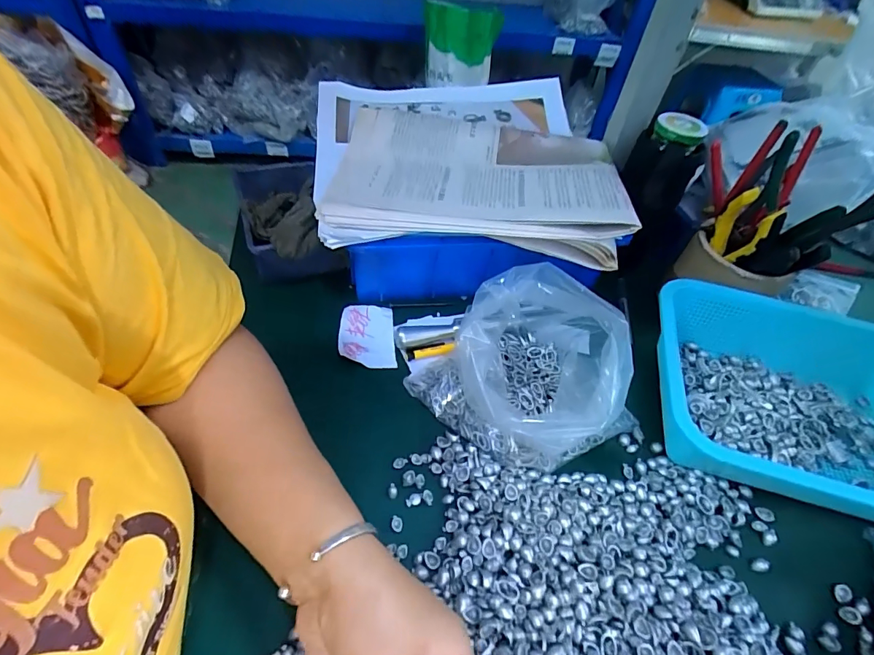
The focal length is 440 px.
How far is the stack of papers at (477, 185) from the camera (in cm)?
49.0
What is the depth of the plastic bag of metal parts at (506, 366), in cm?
37.1
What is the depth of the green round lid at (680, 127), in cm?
43.1
